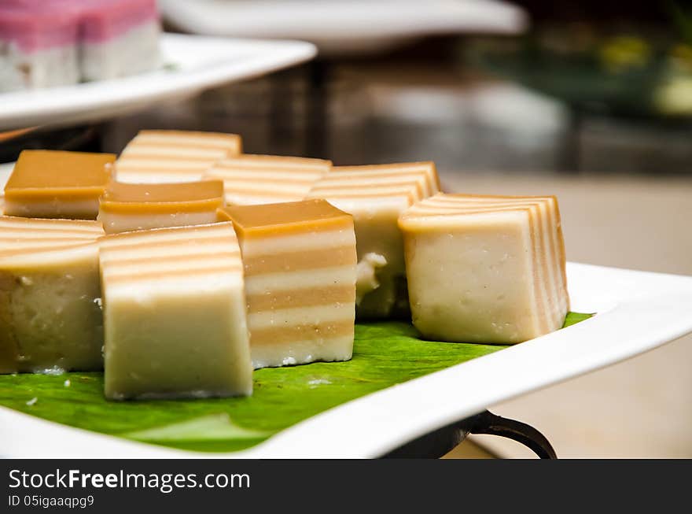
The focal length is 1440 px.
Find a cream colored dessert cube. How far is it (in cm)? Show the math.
Location: (174, 314)
Edge pixels: (167, 229), (182, 396)
Span in the image = √((182 − 167)² + (396 − 229)²) = 168 px
Real span ≈ 4.0 cm
Depth = focal length × real span ÷ span in the image = 1440 × 4.0 ÷ 168 = 34.3 cm
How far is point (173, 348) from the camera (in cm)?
34.5
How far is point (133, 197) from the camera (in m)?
0.389
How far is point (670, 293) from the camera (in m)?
0.385
